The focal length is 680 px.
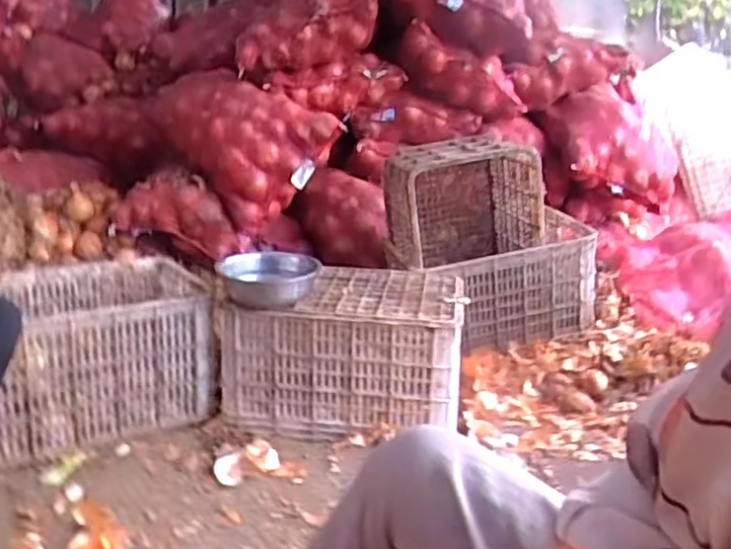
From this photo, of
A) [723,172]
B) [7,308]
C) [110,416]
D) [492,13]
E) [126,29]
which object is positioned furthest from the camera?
[126,29]

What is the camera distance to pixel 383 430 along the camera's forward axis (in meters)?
1.344

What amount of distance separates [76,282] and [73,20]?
57.19 inches

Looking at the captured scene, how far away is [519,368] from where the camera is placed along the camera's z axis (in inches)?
59.93

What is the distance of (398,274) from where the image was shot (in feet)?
4.885

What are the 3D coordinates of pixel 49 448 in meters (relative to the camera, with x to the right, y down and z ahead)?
(-0.592, 0.326, 1.279)

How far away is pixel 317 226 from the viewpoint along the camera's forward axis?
1932 mm

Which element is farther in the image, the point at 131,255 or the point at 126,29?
the point at 126,29

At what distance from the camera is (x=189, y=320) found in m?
1.353

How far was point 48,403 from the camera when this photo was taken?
1269mm

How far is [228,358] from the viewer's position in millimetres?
1401

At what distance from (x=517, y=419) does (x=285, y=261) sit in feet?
1.908

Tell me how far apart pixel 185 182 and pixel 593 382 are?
1126 mm

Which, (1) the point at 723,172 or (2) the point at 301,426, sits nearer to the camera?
(2) the point at 301,426

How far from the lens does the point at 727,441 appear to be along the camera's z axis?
286mm

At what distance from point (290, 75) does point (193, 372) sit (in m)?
0.796

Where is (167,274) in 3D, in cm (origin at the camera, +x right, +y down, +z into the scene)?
(-46.7, -0.1, 160.8)

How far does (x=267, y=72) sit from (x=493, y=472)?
1418 mm

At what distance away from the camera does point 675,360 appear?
1.474 meters

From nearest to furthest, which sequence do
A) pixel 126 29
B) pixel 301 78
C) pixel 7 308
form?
pixel 7 308 < pixel 301 78 < pixel 126 29

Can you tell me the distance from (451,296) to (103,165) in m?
1.396

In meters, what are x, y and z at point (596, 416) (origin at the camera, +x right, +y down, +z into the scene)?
(0.466, 0.286, 1.376)

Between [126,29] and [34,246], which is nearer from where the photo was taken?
[34,246]
